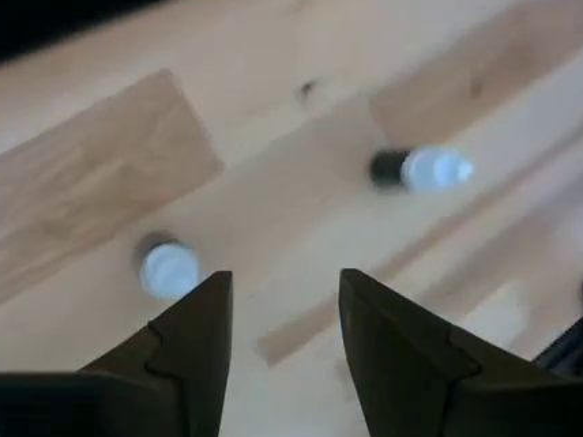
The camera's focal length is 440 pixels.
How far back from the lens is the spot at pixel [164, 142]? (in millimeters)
approximately 168 mm
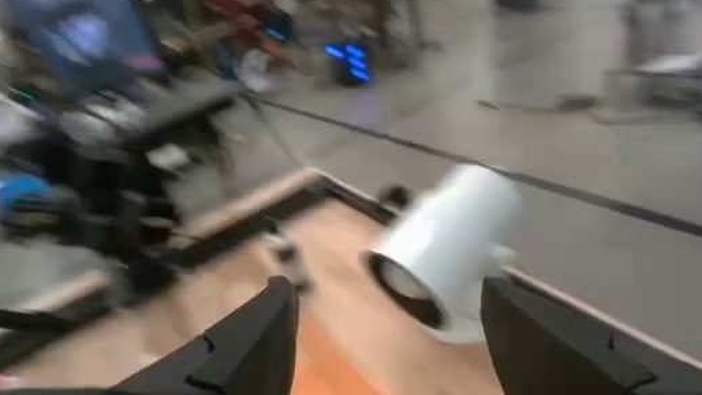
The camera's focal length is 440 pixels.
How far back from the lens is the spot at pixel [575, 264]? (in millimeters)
approximately 1869 mm
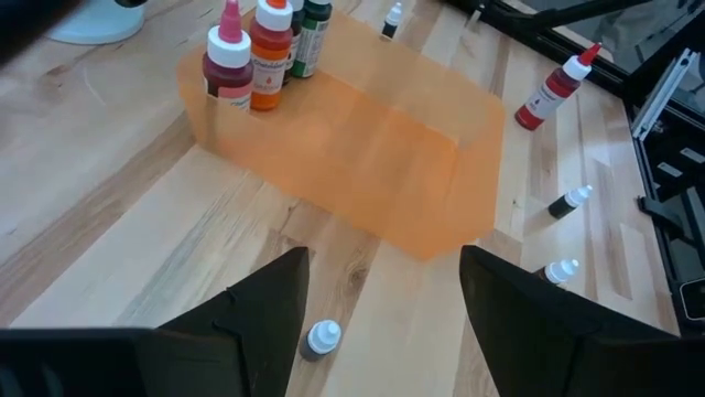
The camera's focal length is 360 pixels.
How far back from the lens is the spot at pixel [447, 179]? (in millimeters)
approximately 375 mm
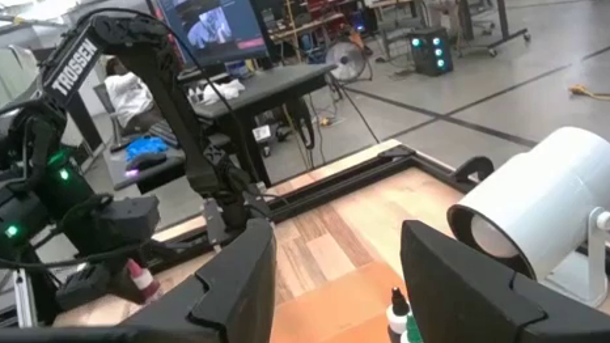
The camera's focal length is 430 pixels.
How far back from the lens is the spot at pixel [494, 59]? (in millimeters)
approximately 4672 mm
